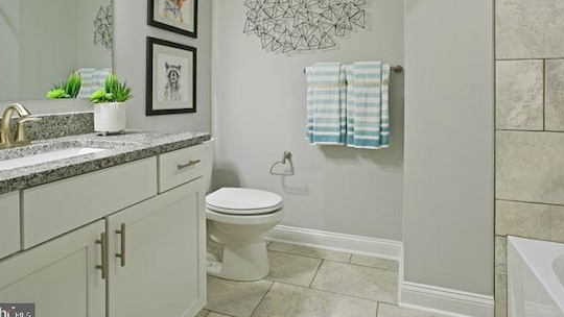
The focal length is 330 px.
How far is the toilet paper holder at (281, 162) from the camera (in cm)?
250.6
